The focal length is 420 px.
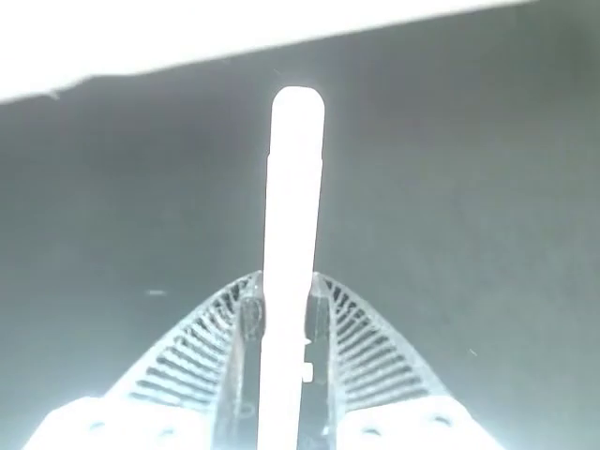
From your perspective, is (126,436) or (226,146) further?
(226,146)

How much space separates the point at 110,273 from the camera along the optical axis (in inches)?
15.38

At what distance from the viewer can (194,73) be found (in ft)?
1.442

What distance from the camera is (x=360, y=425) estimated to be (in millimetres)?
79

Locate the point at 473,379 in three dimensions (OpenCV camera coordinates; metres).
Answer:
(0.114, 0.103, 0.273)

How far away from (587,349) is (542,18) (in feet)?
0.815

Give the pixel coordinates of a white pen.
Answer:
[293,188]

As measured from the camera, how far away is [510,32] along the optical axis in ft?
1.117

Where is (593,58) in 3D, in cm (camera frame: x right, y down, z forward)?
(22.0, -11.8, 31.2)

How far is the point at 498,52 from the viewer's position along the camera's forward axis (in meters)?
0.340

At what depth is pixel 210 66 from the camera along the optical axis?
43.5 cm

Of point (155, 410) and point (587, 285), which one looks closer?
point (155, 410)

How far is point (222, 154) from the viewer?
1.299 ft

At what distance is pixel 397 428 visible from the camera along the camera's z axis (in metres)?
0.078

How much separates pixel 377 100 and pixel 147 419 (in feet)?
1.087

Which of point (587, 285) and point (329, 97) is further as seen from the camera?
point (329, 97)

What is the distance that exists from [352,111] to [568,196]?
17.5 cm

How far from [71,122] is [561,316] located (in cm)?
49.1
